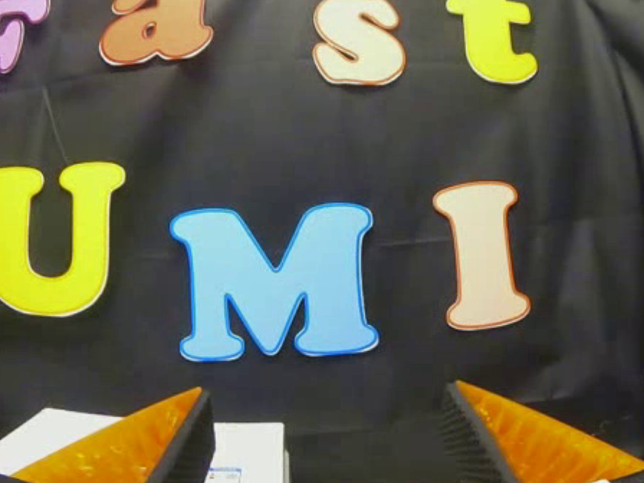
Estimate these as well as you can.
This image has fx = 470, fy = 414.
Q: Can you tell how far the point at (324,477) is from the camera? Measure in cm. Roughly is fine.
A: 77 centimeters
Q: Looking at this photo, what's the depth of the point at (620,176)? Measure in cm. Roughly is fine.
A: 80 centimeters
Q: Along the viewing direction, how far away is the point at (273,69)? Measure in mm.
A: 779 millimeters
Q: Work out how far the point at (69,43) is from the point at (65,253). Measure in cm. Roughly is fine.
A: 47 centimeters
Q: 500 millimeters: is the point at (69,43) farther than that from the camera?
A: yes
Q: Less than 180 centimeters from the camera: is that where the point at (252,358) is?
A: yes
